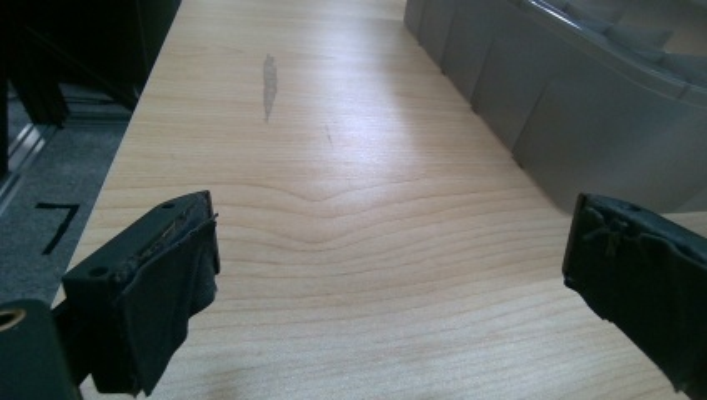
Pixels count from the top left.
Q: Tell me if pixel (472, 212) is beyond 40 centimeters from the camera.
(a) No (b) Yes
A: a
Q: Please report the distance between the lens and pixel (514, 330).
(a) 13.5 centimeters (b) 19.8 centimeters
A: a
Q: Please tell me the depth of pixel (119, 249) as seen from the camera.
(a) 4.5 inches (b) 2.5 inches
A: b
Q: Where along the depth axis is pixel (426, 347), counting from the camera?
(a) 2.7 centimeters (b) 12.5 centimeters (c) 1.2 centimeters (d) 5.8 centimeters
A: b
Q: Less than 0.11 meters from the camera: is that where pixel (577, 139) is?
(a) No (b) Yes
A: a
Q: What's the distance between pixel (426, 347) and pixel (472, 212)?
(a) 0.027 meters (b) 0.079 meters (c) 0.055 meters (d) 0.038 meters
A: b
